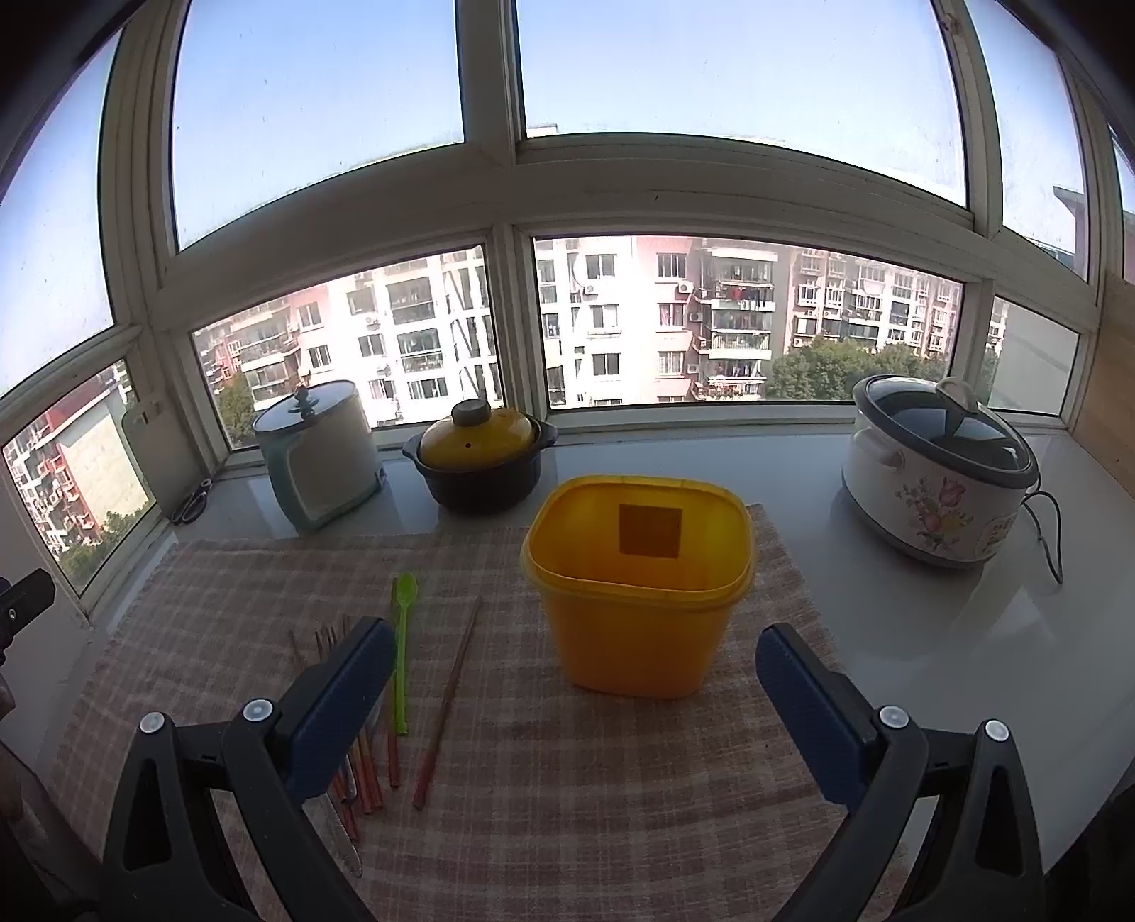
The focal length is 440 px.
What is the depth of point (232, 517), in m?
0.57
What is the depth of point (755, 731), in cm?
27.9
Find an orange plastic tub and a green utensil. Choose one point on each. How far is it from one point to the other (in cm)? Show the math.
Orange plastic tub: pixel (640, 568), depth ≈ 36.3 cm
Green utensil: pixel (408, 587), depth ≈ 41.4 cm
Gap across the image ≈ 22.6 cm
Depth gap = 41.4 - 36.3 = 5.1 cm
Distance = √(gap across the image² + depth gap²) = √(22.6² + 5.1²) = 23.2 cm
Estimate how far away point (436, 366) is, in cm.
66.2
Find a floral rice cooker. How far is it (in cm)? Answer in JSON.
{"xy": [936, 469], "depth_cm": 32.3}
